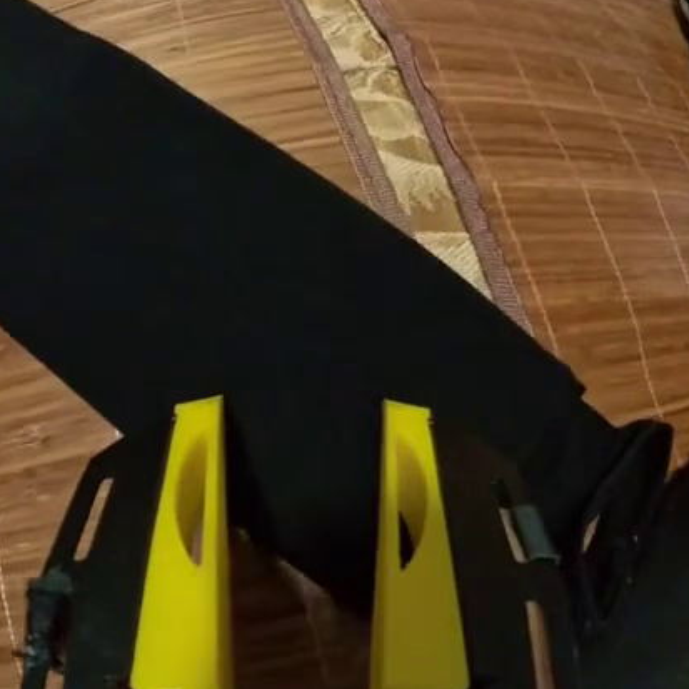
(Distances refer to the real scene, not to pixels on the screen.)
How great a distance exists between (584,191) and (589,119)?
0.083m

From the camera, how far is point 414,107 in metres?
0.288

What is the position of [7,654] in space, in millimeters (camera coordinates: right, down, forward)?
(-164, 144, 154)

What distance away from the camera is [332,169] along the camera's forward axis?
26.1 centimetres

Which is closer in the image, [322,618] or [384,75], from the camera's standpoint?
[322,618]

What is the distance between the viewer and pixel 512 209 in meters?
0.269

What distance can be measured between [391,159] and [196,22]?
197 millimetres

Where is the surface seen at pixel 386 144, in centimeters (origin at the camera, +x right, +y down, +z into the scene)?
(2.6, -12.2, 27.3)

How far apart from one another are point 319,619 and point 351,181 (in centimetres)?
22.7

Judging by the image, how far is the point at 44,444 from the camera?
0.193 meters

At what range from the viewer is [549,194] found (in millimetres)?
279

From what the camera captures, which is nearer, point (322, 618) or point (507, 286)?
point (322, 618)

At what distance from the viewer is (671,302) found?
10.70 inches

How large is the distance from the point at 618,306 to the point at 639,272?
3.8 centimetres

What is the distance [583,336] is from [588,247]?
62mm

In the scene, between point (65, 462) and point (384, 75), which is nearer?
point (65, 462)

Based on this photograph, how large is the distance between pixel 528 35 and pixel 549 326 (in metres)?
0.280

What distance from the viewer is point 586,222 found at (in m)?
0.277

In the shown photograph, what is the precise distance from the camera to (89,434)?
0.198 m

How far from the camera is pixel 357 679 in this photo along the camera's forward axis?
172mm

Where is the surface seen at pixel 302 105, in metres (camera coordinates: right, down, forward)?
(-0.024, -0.151, 0.278)
